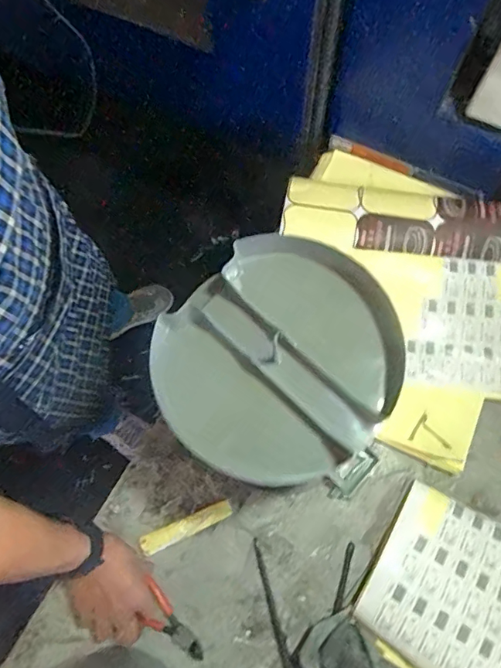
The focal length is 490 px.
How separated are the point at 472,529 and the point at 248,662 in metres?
0.306

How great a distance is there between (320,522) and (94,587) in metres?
0.272

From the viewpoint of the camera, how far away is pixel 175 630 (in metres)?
0.579

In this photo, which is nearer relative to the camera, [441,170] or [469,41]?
[469,41]

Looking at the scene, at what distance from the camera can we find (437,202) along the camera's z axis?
2.302ft

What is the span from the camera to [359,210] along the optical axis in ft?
2.315

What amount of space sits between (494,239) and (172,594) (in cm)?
62.8

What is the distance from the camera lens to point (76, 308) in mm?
688

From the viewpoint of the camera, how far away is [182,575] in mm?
607

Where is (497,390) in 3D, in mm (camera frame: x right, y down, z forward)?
(327, 74, 648)

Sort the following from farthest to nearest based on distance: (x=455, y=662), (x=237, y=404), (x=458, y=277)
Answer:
(x=458, y=277) → (x=455, y=662) → (x=237, y=404)

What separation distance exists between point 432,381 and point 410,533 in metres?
0.199

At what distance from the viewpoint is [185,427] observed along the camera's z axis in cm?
39.4

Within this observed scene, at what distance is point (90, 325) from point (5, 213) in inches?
17.29

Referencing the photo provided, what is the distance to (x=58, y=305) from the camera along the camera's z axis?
1.693 feet

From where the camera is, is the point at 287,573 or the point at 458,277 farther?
the point at 458,277

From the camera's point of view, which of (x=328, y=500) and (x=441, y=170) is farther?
(x=441, y=170)

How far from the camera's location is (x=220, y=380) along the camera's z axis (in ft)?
1.402

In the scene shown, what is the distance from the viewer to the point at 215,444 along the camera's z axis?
1.285 feet

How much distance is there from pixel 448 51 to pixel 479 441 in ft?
1.553

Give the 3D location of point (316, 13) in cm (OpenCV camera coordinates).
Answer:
(8.3, -40.3, 61.6)

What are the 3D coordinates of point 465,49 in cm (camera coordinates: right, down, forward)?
(24.0, -31.7, 54.6)

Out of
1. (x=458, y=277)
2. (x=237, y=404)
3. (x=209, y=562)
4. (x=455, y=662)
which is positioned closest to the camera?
(x=237, y=404)
